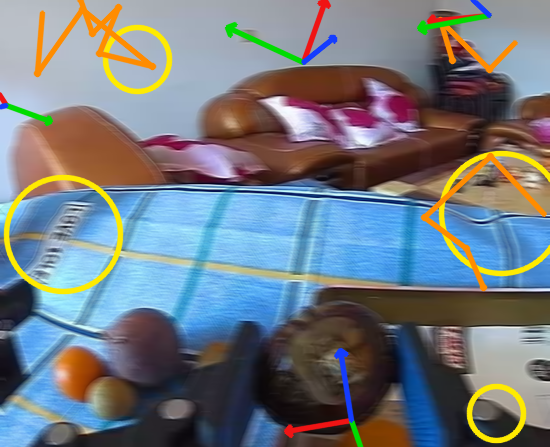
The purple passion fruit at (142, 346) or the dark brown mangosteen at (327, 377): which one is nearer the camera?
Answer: the dark brown mangosteen
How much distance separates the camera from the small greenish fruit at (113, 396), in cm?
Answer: 20 cm
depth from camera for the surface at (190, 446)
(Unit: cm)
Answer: 7 cm
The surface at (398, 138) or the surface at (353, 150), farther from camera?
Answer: the surface at (398, 138)
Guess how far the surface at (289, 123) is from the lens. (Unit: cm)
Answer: 220 cm
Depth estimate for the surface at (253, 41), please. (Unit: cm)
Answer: 258 cm
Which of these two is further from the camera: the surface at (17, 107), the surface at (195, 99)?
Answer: the surface at (195, 99)
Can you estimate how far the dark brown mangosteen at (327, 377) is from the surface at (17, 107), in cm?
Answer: 229 cm
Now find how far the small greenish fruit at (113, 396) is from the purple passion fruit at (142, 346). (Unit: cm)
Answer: 3 cm
